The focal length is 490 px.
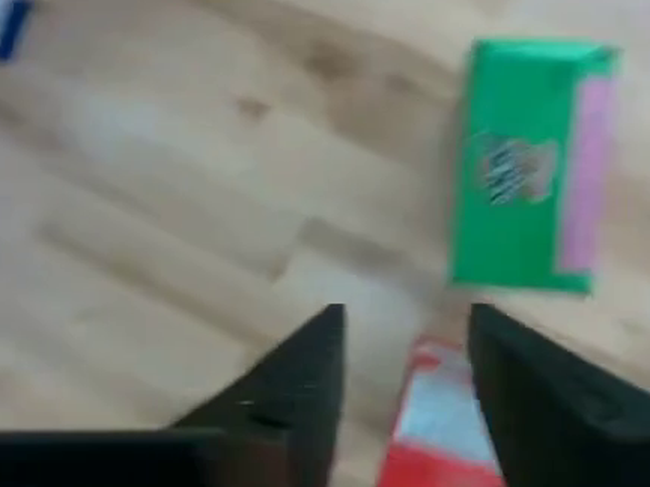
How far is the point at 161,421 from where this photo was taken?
1.016ft

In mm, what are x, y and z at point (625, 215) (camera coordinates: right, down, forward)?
(153, -14, 235)

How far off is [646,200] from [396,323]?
144 millimetres

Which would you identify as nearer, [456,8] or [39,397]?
[456,8]

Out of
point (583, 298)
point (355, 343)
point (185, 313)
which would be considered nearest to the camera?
point (583, 298)

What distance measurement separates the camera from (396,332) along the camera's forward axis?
10.60 inches

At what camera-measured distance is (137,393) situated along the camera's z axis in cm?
31.2

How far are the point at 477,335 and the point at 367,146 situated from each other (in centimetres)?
18.2

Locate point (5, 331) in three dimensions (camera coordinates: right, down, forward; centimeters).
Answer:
(-20.3, 5.6, 33.0)

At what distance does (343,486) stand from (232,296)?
0.129 metres

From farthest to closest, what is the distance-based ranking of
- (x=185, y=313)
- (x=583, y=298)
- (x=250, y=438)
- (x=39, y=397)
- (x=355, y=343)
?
(x=39, y=397) > (x=185, y=313) > (x=355, y=343) > (x=583, y=298) > (x=250, y=438)

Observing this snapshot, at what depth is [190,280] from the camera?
0.971 feet

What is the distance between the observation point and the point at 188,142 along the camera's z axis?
28.8cm

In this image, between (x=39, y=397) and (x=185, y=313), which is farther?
(x=39, y=397)

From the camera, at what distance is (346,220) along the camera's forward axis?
0.886 ft

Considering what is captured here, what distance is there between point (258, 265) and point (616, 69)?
21.5 cm

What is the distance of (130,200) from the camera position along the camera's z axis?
30.0 cm

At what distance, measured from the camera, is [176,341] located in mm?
302

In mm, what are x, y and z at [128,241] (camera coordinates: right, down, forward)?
(-116, -1, 303)

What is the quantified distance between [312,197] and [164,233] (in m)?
0.092

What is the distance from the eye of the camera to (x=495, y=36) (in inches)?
9.50

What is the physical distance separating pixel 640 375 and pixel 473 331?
20.2 cm
